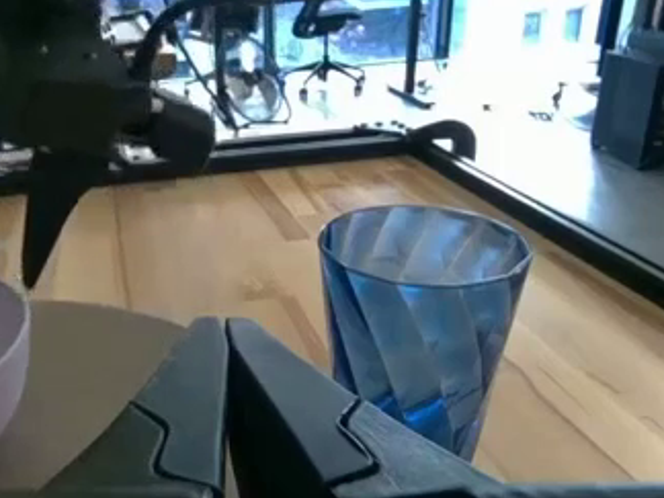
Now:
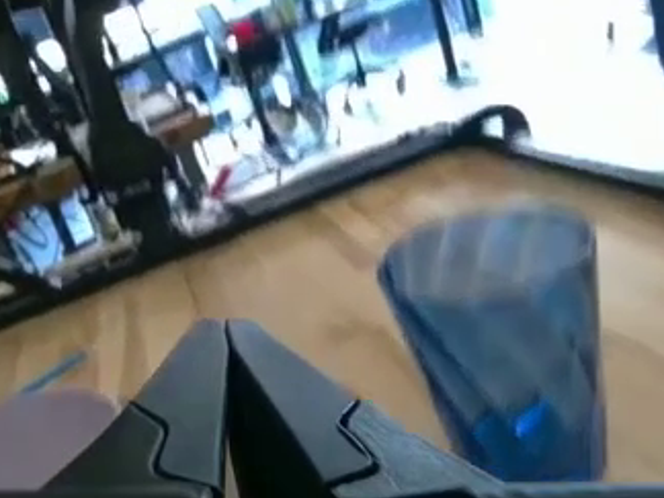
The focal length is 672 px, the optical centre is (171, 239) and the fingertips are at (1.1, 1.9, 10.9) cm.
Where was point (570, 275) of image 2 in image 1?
[500, 282]
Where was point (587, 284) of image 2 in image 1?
[512, 294]
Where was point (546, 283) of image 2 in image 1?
[476, 283]
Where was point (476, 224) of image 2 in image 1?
[421, 215]
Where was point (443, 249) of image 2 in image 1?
[385, 230]
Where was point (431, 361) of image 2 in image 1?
[346, 333]
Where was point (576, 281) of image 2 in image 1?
[504, 289]
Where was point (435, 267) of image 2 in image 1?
[373, 246]
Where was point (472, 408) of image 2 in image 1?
[371, 387]
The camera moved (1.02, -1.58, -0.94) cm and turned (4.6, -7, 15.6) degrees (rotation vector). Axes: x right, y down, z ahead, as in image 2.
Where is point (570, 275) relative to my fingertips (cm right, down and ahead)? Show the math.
In image 1: (500, 282)
Lens distortion: small
Without the rotation = (500, 282) rotated by (-4.6, 7, -15.6) degrees = (616, 232)
Disparity in x = 616 - 570 = 46 px
Pixels from centre = 616 - 171 = 445 px
Depth = (focal length × move right - pixels from centre × move ahead) / disparity = (672 × 1.02 - 445 × (-0.94)) / 46 = (685.44 - (-418.3)) / 46 = 1103.74 / 46 = 24.0 cm
Right of the camera = (x - centre x) × depth / focal length = (570 - 171) × 24.0 / 672 = 14.2 cm
Down from the camera = (y - centre y) × depth / focal length = (275 - 239) × 24.0 / 672 = 1.3 cm
Offset = (right, down, depth) - fingertips = (14.2, 1.3, 24.0) - (1.1, 1.9, 10.9) = (13.1, -0.6, 13.1) cm
Between the fingers? no
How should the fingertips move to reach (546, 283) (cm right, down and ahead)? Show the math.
In image 1: (476, 283)
Lens distortion: small
Without the rotation = (476, 283) rotated by (-4.6, 7, -15.6) degrees = (590, 240)
Disparity in x = 590 - 546 = 44 px
Pixels from centre = 590 - 171 = 419 px
Depth = (focal length × move right - pixels from centre × move ahead) / disparity = (672 × 1.02 - 419 × (-0.94)) / 44 = (685.44 - (-393.86)) / 44 = 1079.3 / 44 = 24.5 cm
Right of the camera = (x - centre x) × depth / focal length = (546 - 171) × 24.5 / 672 = 13.7 cm
Down from the camera = (y - centre y) × depth / focal length = (283 - 239) × 24.5 / 672 = 1.6 cm
Offset = (right, down, depth) - fingertips = (13.7, 1.6, 24.5) - (1.1, 1.9, 10.9) = (12.6, -0.3, 13.6) cm
Between the fingers? no
